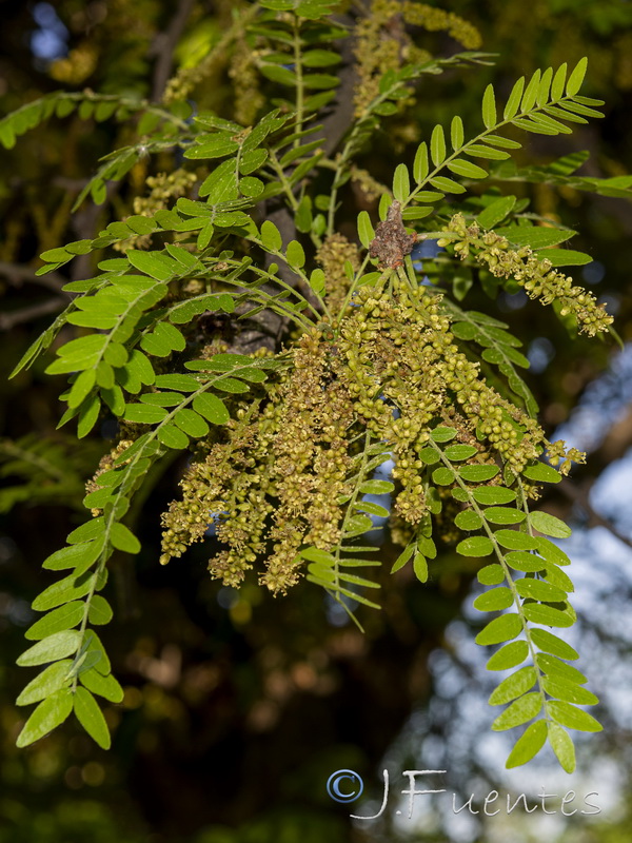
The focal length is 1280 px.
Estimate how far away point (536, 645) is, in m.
0.396
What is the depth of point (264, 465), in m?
0.432
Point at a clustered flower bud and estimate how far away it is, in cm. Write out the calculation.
Position in the image: (329, 428)
Edge pixels: (161, 557), (471, 361)
Apparent size = √((471 - 161)² + (557 - 361)²) = 367 px
Physical size ≈ 11.8 cm
Distance = focal length · physical size / apparent size = 1280 · 11.8 / 367 = 41.2 cm
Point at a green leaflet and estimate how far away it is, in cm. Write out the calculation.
Position in the image: (51, 648)
Edge pixels: (17, 663), (80, 635)
Apparent size = √((80 - 17)² + (663 - 635)²) = 69 px
Physical size ≈ 2.1 cm
Distance = focal length · physical size / apparent size = 1280 · 2.1 / 69 = 39.0 cm
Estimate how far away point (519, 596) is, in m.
0.405
